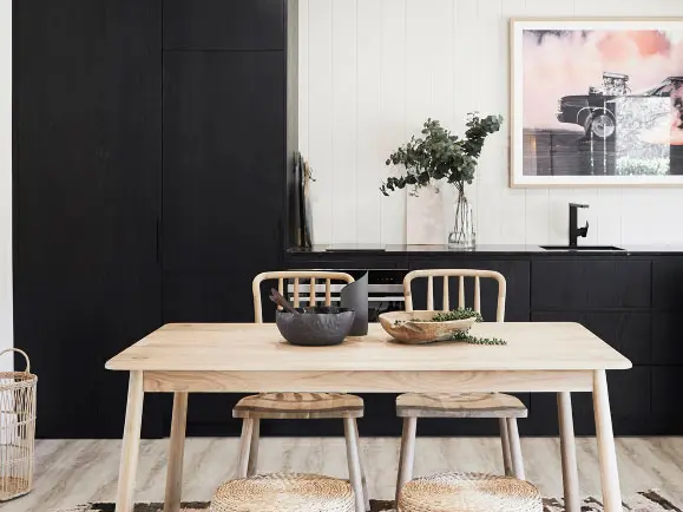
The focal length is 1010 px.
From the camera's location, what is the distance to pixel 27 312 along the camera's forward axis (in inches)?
201

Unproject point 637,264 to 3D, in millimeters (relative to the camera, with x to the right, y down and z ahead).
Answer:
(1443, 43, 4849)

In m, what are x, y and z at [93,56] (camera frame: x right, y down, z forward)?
(-1.20, -0.98, 5.02)

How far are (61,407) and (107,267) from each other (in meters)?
0.73

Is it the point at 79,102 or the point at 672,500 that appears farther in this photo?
the point at 79,102

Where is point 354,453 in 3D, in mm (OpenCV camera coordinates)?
(47, 647, 3375)

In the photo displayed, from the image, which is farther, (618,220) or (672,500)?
(618,220)

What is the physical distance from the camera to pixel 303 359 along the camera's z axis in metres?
2.80

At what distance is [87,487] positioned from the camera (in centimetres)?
427

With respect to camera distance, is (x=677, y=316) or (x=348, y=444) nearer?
(x=348, y=444)

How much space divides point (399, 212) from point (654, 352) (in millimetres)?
1528

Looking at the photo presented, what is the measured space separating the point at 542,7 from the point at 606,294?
1.62 m

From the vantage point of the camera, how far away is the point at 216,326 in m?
3.52

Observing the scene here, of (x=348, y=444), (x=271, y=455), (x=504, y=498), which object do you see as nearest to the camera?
(x=504, y=498)

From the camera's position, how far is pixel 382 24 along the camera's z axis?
5.45 m

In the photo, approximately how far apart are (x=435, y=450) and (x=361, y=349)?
6.52ft

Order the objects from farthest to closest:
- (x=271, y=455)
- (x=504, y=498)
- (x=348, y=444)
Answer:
(x=271, y=455), (x=348, y=444), (x=504, y=498)

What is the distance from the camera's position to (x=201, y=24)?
498cm

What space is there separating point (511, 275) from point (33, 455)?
2.31m

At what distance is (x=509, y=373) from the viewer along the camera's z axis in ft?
8.86

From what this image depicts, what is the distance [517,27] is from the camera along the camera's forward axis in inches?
211

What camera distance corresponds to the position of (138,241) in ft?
16.5

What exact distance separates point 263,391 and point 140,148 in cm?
258
